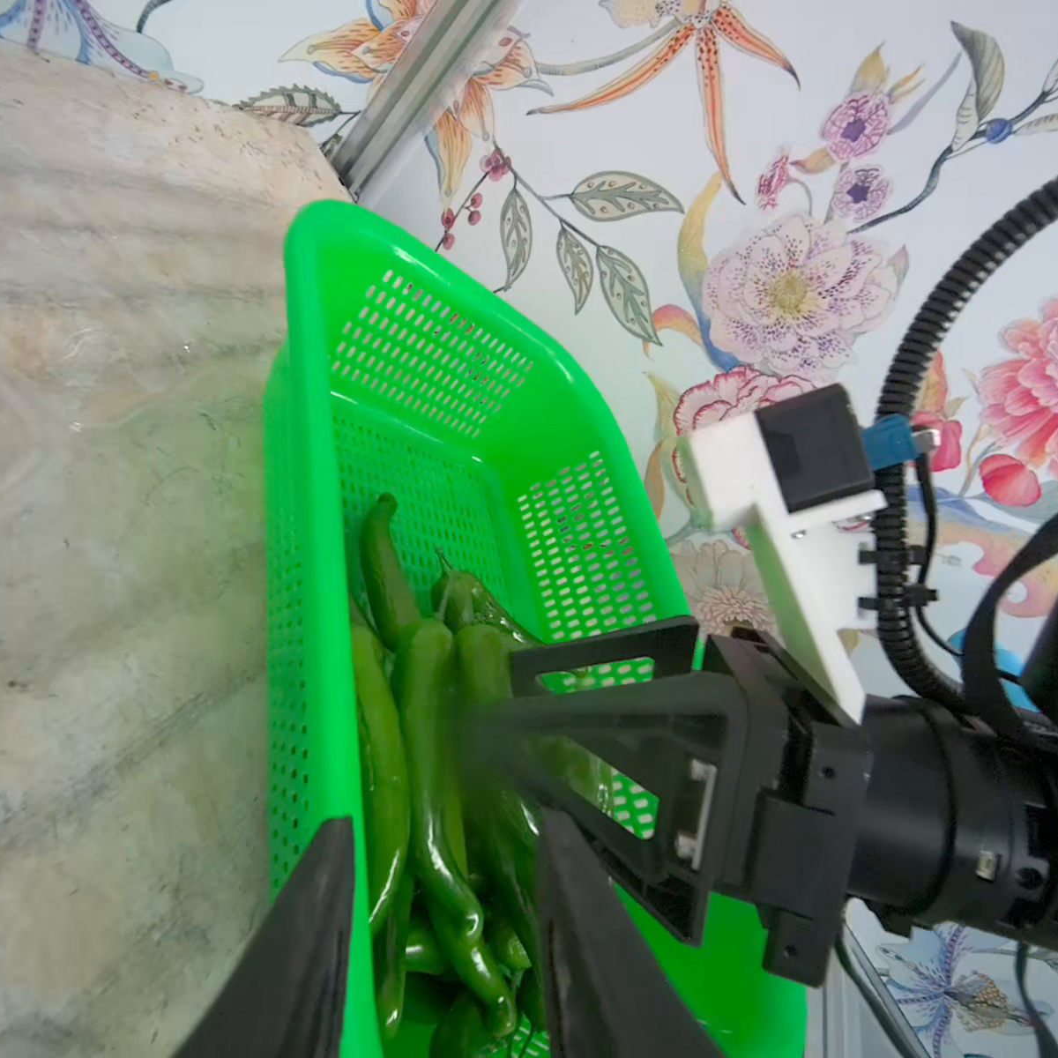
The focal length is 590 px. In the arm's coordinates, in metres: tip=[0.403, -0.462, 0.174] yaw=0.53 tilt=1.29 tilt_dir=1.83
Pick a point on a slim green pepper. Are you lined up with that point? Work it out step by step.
Slim green pepper: at (378, 714)
Spot straight below the gripper: (105, 955)
Error right in the picture ≈ 0.048 m
Error up in the picture ≈ 0.064 m
Picture right, in the arm's axes = (cos(yaw), sin(yaw)) = (cos(0.53), sin(0.53)) = (0.863, 0.506)
Picture up, in the arm's axes = (-sin(yaw), cos(yaw)) = (-0.506, 0.863)
Move = error right × picture right + error up × picture up = 0.048 × (0.863, 0.506) + 0.064 × (-0.506, 0.863) = (0.009, 0.080) m
Goal = tip + move = (0.403, -0.462) + (0.009, 0.080) = (0.412, -0.382) m
Distance to move = √(0.009² + 0.080²) = 0.081 m
Lined up (within 0.02 m)? 0.081 ≥ 0.02, so no
